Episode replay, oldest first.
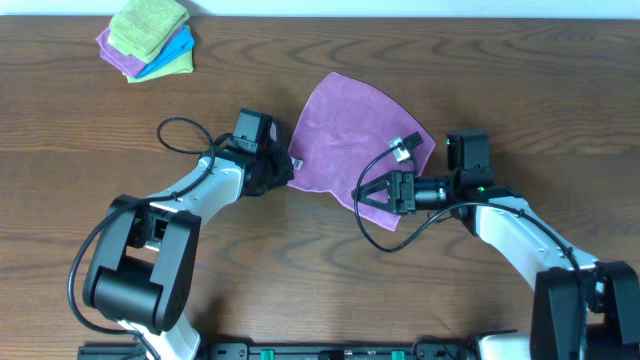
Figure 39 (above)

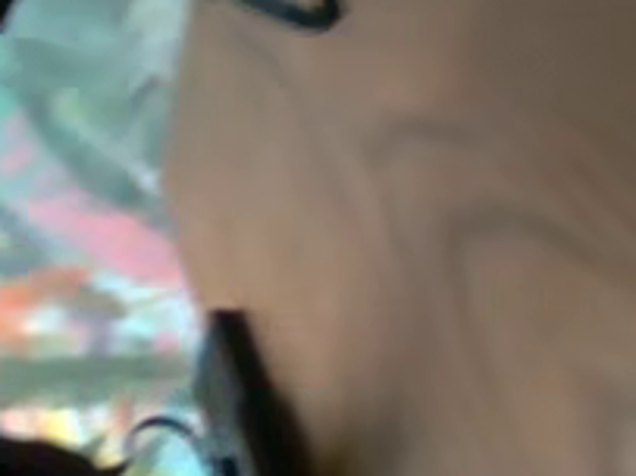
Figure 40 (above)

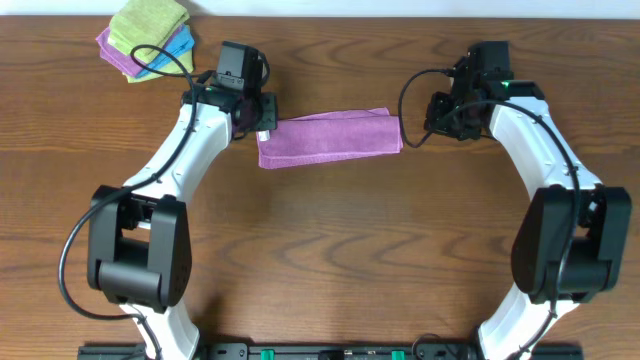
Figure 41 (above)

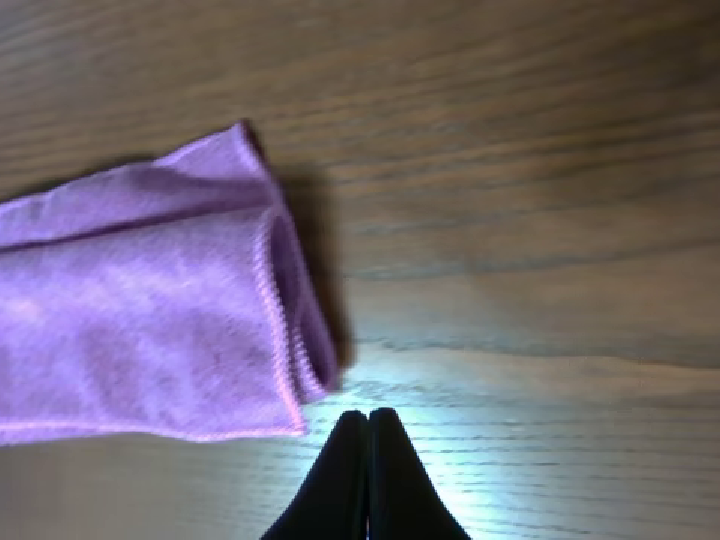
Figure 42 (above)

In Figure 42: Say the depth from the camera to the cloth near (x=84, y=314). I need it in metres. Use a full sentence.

Seen from the camera, the cloth near (x=84, y=314) lies at a depth of 0.21 m.

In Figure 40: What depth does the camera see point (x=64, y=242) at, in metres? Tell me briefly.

Measured from the camera, point (x=64, y=242) is 1.39 m away.

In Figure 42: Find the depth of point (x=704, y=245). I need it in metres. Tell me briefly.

The scene depth at point (x=704, y=245) is 0.14 m.

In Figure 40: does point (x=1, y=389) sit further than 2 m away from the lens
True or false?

False.

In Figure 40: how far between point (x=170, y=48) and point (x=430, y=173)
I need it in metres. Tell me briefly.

Between point (x=170, y=48) and point (x=430, y=173), the distance is 0.90 m.

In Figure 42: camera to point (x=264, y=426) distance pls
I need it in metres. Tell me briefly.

Looking through the camera, point (x=264, y=426) is about 0.18 m away.

